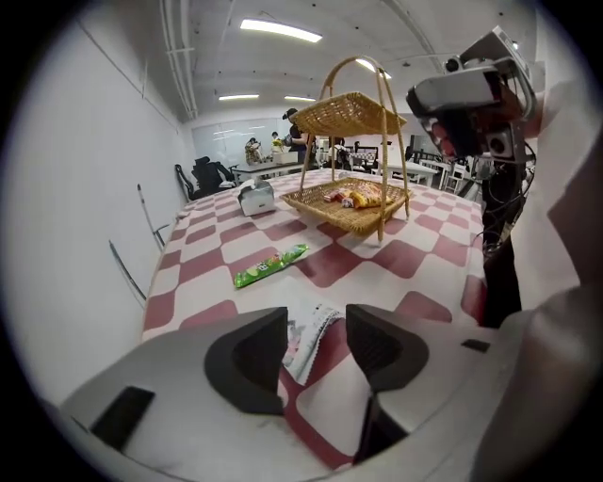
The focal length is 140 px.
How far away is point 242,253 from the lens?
0.233 m

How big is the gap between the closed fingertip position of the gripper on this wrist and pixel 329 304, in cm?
4.6

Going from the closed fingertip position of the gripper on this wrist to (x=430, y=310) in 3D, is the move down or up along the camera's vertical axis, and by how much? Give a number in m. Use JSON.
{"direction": "down", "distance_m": 0.031}

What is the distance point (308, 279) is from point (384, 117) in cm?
25.8

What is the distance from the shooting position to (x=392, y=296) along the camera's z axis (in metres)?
0.147

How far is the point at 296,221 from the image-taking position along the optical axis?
1.054 feet

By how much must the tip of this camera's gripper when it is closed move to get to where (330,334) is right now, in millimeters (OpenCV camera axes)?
(9, 42, 11)

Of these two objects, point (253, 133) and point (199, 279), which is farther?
point (253, 133)

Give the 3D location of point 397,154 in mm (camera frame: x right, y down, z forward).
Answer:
(1063, -1024, 1483)

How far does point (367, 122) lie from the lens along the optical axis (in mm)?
171

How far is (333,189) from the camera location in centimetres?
39.9

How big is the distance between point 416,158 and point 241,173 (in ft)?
16.422

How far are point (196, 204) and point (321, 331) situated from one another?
74.1 cm

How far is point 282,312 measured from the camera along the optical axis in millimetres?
86

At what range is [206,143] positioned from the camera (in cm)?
352.2

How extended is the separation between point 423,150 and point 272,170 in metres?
5.180

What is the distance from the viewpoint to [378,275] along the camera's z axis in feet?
0.579

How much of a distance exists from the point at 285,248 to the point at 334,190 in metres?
0.241

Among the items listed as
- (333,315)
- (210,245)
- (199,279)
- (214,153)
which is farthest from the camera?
(214,153)

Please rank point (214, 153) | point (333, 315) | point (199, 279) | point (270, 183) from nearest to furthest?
point (333, 315), point (199, 279), point (270, 183), point (214, 153)

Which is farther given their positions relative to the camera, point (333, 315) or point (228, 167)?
point (228, 167)

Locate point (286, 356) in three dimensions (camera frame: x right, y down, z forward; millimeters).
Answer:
(-20, 97, 93)

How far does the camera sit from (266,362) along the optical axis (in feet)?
0.207

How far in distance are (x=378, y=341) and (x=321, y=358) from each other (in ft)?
0.252

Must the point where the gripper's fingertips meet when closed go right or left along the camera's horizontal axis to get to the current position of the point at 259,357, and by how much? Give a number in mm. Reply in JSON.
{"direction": "left", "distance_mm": 36}

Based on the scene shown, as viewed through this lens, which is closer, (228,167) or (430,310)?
(430,310)

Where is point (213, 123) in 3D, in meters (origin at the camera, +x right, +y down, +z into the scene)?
(-3.241, -3.700, 3.358)
